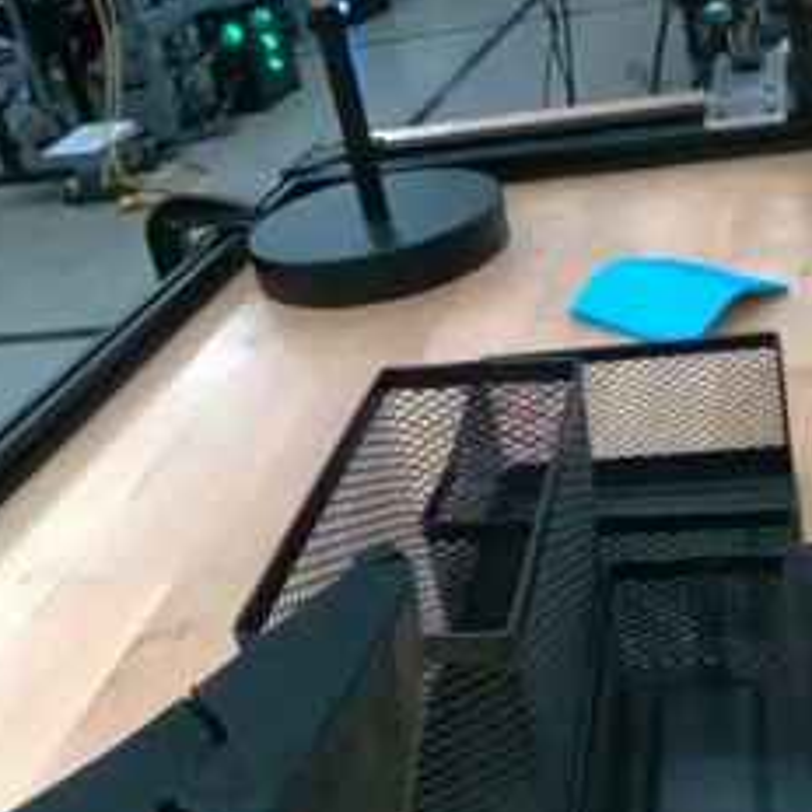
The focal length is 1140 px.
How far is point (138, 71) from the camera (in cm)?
494.6
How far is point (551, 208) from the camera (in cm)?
71.2
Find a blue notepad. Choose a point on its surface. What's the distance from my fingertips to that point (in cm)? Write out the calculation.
Where the fingertips would meet: pixel (594, 584), depth ≈ 11.0 cm
Blue notepad: pixel (673, 299), depth ≈ 53.8 cm
Ahead = object depth - fingertip depth = 53.8 - 11.0 = 42.8 cm
Right of the fingertips ≈ 7.7 cm
Down from the fingertips ≈ -6.0 cm
Total distance = √(ahead² + right² + down²) = √(42.8² + 7.7² + (-6.0)²) = 43.9 cm
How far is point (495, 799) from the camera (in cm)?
24.0
